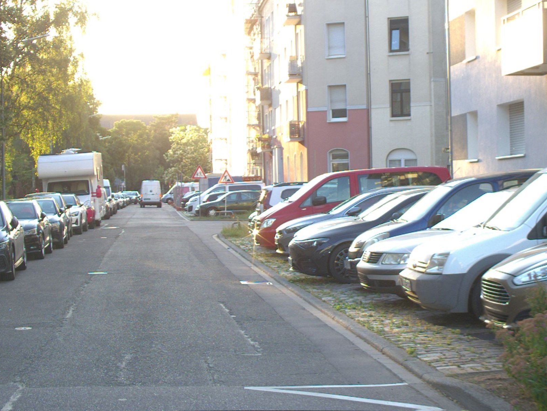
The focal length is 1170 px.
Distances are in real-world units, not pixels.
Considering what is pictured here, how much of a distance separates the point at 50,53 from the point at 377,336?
47714 mm

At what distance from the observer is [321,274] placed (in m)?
19.2

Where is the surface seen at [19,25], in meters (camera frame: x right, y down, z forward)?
(-11.82, -8.29, 54.45)

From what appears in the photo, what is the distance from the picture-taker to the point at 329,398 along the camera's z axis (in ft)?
29.8

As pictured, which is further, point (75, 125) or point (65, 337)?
point (75, 125)

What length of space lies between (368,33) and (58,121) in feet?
58.4

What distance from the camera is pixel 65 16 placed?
2415 inches

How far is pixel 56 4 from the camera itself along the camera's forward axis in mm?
59059

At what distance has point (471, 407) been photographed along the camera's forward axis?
8584 millimetres

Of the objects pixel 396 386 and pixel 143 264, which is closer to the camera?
pixel 396 386

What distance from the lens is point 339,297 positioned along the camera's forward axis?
673 inches

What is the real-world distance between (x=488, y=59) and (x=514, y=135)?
2.82 metres

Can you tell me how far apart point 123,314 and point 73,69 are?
46.9 meters

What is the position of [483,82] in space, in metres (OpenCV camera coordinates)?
(5.79, -3.36, 32.37)

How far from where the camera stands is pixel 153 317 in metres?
14.8

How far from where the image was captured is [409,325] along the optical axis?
1346 cm

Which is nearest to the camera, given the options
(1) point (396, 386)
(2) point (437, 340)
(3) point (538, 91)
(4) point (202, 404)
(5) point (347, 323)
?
(4) point (202, 404)

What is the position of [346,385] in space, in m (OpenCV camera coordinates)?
(0.62, 1.51, 9.88)

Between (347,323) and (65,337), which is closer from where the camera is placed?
(65,337)

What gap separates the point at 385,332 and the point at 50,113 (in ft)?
162

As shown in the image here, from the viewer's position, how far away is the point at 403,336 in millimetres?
12489

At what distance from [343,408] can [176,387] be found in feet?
5.72

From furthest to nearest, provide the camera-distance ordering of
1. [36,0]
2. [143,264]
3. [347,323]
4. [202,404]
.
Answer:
1. [36,0]
2. [143,264]
3. [347,323]
4. [202,404]
